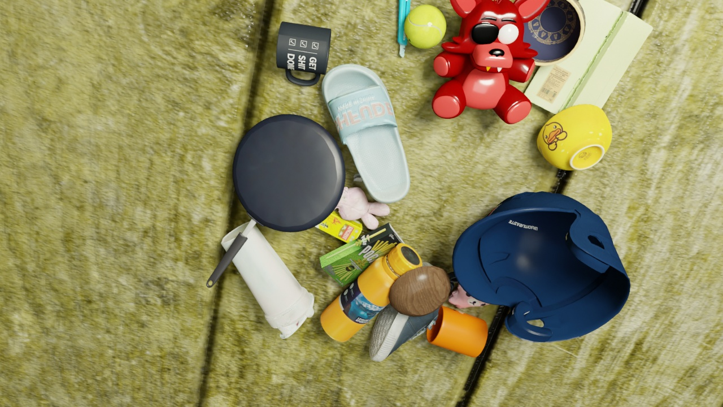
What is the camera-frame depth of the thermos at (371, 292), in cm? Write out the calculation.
Opposite edges: (327, 335), (414, 250)
True size across the line of sight ≈ 23.0 cm
Size in the image = √((414 − 327)² + (335 − 250)²) = 122 px
Focal length ≈ 520 px
Depth = focal length × true size ÷ size in the image = 520 × 23.0 ÷ 122 = 98.0 cm
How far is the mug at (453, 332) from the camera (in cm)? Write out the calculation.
Opposite edges: (428, 328), (483, 348)
True size across the line of sight ≈ 11.9 cm
Size in the image = √((483 − 428)² + (348 − 328)²) = 59 px
Depth = focal length × true size ÷ size in the image = 520 × 11.9 ÷ 59 = 104.9 cm
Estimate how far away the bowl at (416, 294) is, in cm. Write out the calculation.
Opposite edges: (389, 290), (450, 290)
True size across the line of sight ≈ 10.9 cm
Size in the image = 450 − 389 = 61 px
Depth = focal length × true size ÷ size in the image = 520 × 10.9 ÷ 61 = 92.9 cm
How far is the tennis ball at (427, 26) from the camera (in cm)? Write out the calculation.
Opposite edges: (425, 4), (425, 48)
True size across the line of sight ≈ 6.9 cm
Size in the image = 48 − 4 = 44 px
Depth = focal length × true size ÷ size in the image = 520 × 6.9 ÷ 44 = 81.5 cm
